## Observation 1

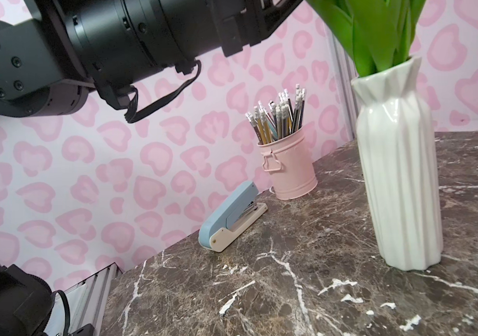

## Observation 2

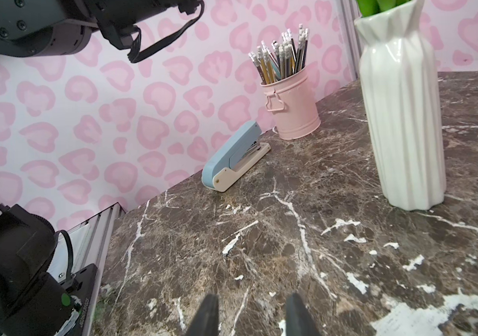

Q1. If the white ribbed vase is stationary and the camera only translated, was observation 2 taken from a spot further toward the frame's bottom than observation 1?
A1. yes

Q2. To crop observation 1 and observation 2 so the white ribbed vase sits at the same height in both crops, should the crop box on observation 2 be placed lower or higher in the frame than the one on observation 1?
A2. higher

